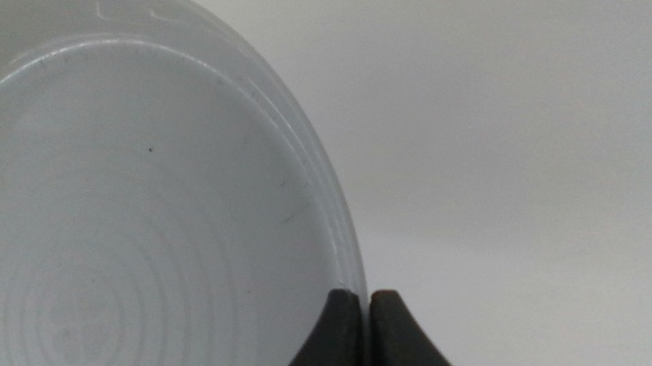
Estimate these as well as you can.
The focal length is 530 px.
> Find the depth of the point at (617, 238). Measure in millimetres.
229
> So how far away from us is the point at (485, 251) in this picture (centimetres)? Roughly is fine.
24
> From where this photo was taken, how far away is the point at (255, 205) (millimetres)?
147
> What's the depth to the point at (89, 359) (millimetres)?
157
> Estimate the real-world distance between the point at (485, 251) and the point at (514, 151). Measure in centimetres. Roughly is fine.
5
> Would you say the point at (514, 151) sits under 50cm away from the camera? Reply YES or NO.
YES.
